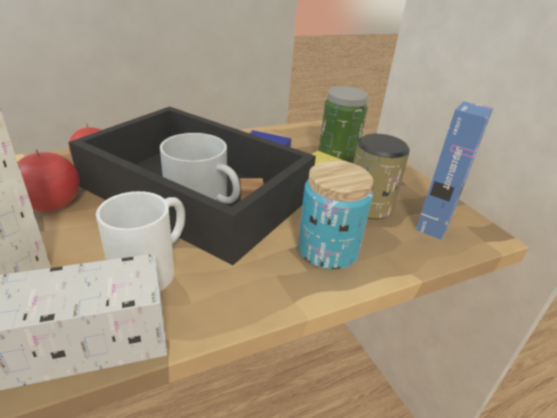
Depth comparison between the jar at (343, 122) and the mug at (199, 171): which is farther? The jar
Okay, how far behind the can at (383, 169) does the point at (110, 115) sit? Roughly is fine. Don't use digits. Forty-five centimetres
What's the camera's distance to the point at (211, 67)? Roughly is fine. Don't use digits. One hundred five centimetres
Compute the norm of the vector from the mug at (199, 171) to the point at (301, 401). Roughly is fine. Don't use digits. Eighty-five centimetres
